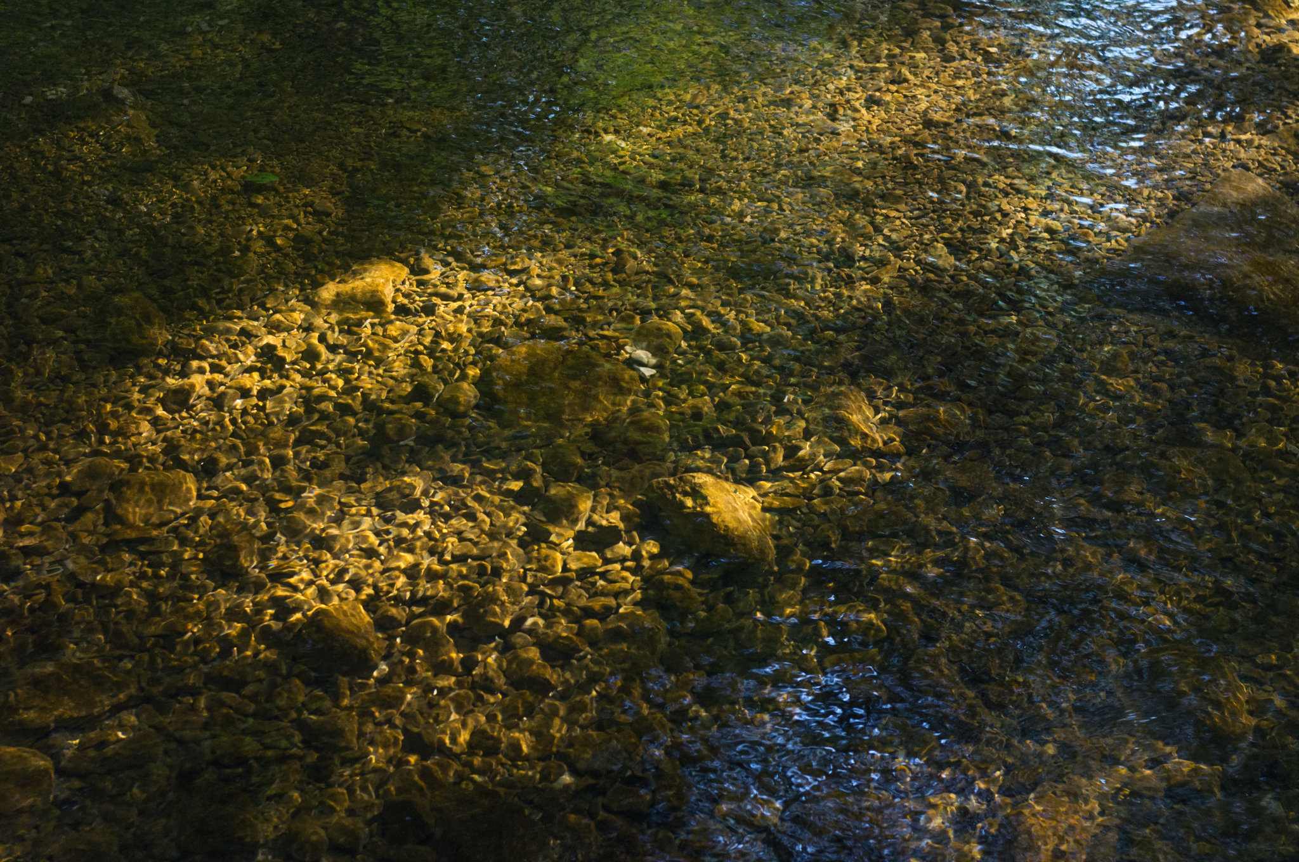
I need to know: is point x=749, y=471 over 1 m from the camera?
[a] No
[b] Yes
b
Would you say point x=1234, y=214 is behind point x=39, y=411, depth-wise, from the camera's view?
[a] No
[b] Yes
b
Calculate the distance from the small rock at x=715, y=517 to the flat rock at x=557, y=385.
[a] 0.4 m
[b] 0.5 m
b
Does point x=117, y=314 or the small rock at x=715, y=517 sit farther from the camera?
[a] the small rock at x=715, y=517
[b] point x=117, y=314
b
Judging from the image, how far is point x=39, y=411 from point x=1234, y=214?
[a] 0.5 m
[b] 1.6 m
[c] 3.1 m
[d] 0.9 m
c
